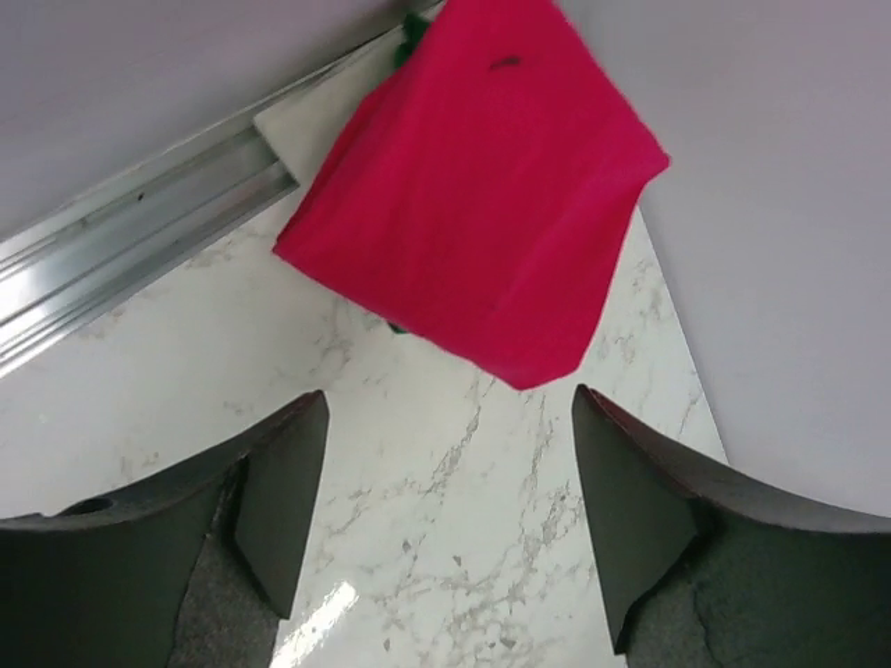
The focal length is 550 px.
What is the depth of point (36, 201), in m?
0.28
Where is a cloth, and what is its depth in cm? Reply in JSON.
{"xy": [465, 209], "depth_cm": 31.4}
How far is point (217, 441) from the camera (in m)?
0.37
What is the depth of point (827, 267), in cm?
50.5
